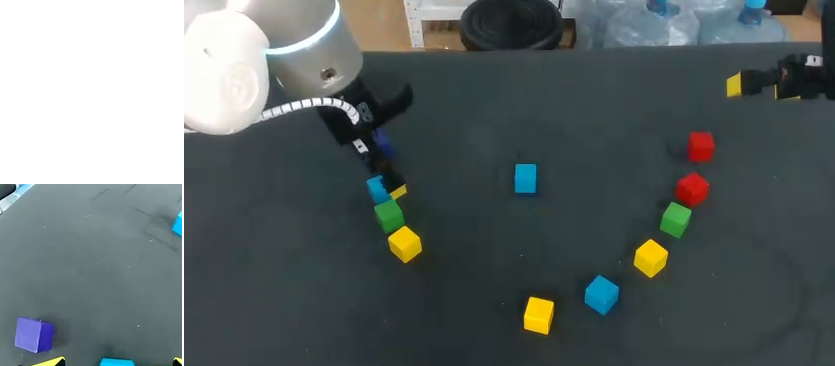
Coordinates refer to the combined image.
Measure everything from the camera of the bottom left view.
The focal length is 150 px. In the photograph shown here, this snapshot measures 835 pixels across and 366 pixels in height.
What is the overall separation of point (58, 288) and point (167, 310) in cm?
12.7

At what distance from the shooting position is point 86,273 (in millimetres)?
174

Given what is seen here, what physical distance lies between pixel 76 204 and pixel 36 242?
0.09m

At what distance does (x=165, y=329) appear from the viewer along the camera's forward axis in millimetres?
134

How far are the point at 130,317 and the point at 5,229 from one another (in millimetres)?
264

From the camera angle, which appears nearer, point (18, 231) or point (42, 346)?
point (42, 346)

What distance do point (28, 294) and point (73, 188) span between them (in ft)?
0.69

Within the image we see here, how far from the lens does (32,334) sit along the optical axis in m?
0.12

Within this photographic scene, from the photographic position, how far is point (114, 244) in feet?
0.60

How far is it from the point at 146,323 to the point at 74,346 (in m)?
0.08

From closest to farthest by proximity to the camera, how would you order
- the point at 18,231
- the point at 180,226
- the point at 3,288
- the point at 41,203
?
the point at 180,226 < the point at 3,288 < the point at 18,231 < the point at 41,203

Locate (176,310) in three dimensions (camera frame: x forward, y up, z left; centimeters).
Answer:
(14.0, -3.6, -9.3)

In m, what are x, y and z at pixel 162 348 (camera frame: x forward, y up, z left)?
(0.126, -0.076, -0.073)

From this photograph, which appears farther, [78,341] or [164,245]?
[164,245]

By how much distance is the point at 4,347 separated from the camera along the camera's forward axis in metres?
0.15

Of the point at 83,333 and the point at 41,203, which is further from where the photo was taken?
the point at 41,203

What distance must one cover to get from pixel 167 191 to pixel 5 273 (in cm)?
30.5

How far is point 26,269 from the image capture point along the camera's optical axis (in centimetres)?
19.2

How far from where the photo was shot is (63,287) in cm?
17.2

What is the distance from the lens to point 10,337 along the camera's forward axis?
0.522 feet

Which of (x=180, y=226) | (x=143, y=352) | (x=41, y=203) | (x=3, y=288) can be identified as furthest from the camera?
(x=41, y=203)

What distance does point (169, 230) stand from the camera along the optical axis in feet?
0.60

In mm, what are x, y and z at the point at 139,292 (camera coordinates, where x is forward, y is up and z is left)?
(154, -19, -53)
